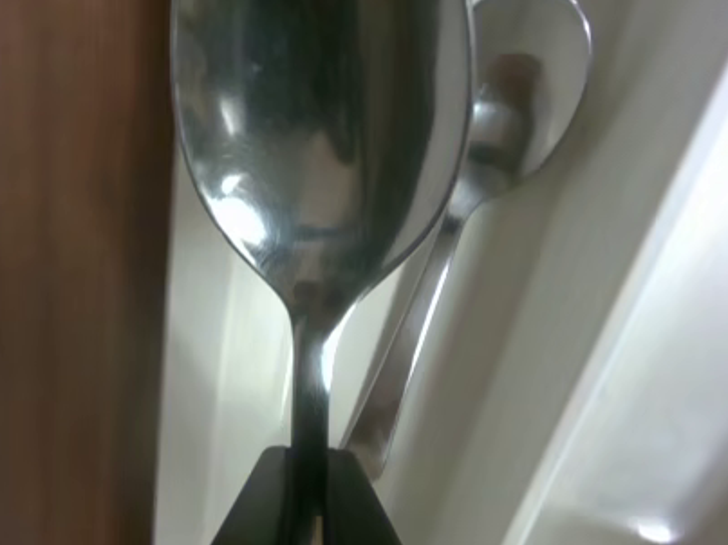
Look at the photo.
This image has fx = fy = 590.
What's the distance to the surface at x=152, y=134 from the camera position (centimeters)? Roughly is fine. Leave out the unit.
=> 20
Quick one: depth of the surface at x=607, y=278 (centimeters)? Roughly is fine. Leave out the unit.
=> 15
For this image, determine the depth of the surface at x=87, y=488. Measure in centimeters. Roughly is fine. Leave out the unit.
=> 29
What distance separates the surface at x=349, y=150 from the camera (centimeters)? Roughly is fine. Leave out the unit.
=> 11
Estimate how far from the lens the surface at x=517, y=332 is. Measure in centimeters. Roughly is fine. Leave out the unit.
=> 20
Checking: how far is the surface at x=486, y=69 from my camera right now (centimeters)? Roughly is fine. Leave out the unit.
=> 16
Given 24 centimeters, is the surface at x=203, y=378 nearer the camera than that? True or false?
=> True.
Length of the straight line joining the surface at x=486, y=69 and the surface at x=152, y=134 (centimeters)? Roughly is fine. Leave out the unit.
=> 12
